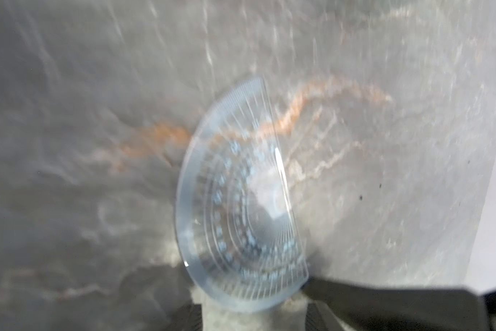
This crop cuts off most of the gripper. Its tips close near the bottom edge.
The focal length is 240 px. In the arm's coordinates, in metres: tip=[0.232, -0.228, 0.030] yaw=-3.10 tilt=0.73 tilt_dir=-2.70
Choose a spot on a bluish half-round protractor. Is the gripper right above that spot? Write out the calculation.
Bluish half-round protractor: at (240, 247)
Spot straight below the gripper: (226, 295)
Offset right in the image ≈ 0.008 m
Offset up in the image ≈ 0.019 m
Image right, in the arm's axes = (cos(yaw), sin(yaw)) = (cos(-3.10), sin(-3.10)) = (-0.999, -0.042)
Image up, in the arm's axes = (-sin(yaw), cos(yaw)) = (0.042, -0.999)
Move = offset right × image right + offset up × image up = 0.008 × (-0.999, -0.042) + 0.019 × (0.042, -0.999) = (-0.007, -0.019) m
Goal = tip + move = (0.232, -0.228) + (-0.007, -0.019) = (0.225, -0.247) m
Length of the move = √((-0.007)² + (-0.019)²) = 0.02025 m
Lined up (within 0.02 m)? 0.02025 ≥ 0.02, so no
